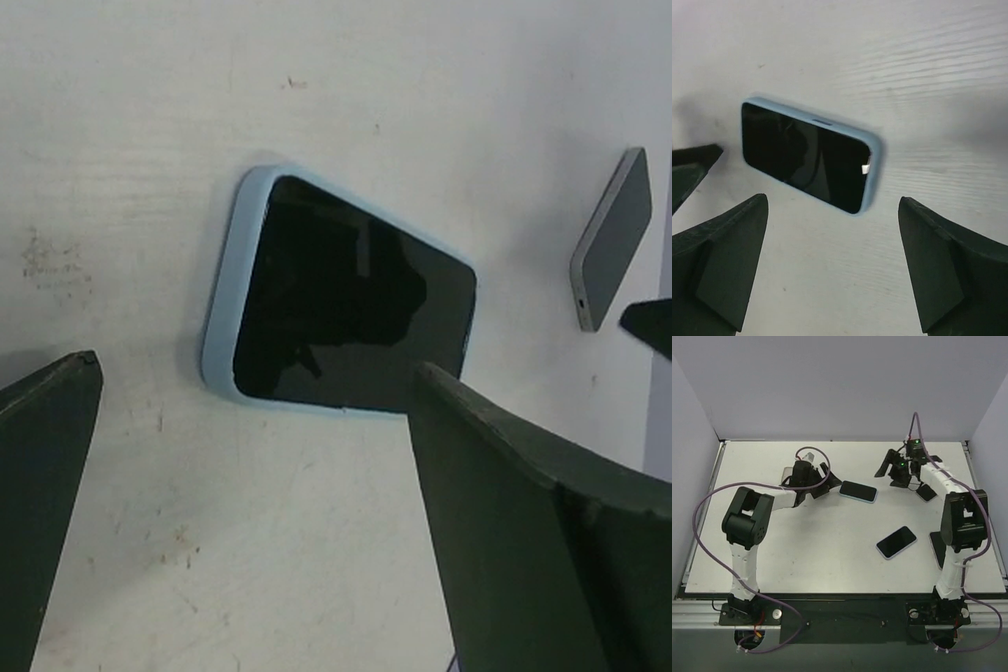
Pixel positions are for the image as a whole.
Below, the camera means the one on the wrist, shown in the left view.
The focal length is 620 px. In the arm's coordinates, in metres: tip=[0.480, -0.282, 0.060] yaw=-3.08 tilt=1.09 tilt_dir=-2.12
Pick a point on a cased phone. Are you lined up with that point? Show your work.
Cased phone: at (345, 296)
Going straight down, the gripper lands at: (154, 353)
Offset right in the image ≈ 0.072 m
Offset up in the image ≈ 0.014 m
Image right, in the arm's axes = (cos(yaw), sin(yaw)) = (cos(-3.08), sin(-3.08)) = (-0.998, -0.062)
Image up, in the arm's axes = (-sin(yaw), cos(yaw)) = (0.062, -0.998)
Move = offset right · image right + offset up · image up = 0.072 · (-0.998, -0.062) + 0.014 · (0.062, -0.998) = (-0.071, -0.018) m
Goal = tip + move = (0.480, -0.282) + (-0.071, -0.018) = (0.409, -0.300) m
Length of the move = √((-0.071)² + (-0.018)²) = 0.073 m
Lined up (within 0.02 m)? 0.073 ≥ 0.02, so no
